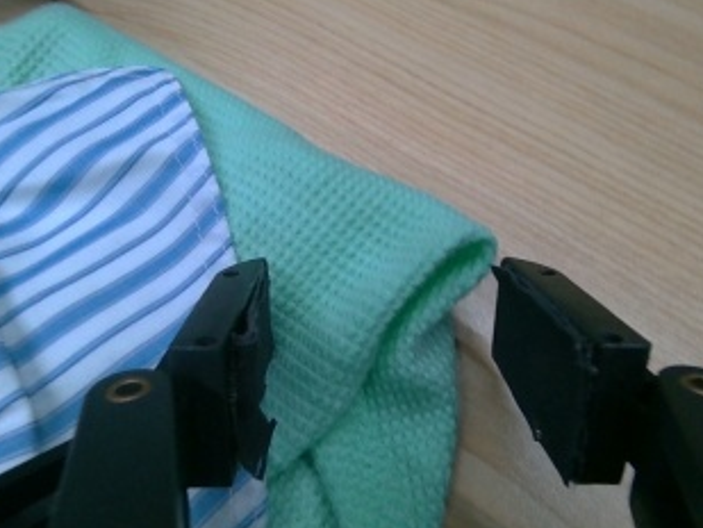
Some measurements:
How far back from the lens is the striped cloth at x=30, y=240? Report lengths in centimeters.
Roughly 10.0 centimeters.
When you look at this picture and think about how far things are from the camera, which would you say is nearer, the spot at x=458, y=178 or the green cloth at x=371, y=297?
The green cloth at x=371, y=297.
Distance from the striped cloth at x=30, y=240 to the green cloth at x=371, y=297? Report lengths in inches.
Roughly 2.8 inches.
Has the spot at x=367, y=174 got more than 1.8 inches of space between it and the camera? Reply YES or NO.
YES.
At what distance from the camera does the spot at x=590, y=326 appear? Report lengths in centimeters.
Roughly 6.9 centimeters.
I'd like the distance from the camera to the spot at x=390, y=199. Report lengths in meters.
Roughly 0.095 meters.
